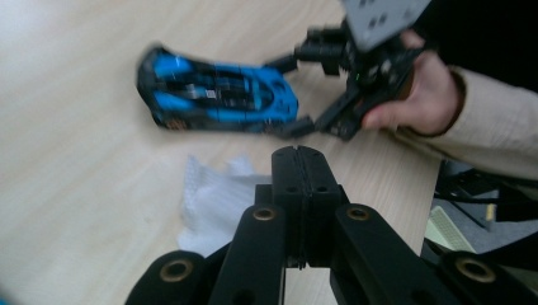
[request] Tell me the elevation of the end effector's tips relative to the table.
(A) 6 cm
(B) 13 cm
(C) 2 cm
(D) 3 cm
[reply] (B) 13 cm
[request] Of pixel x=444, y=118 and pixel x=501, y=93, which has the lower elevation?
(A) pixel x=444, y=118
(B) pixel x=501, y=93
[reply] (A) pixel x=444, y=118
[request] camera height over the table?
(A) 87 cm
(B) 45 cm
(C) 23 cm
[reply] (C) 23 cm
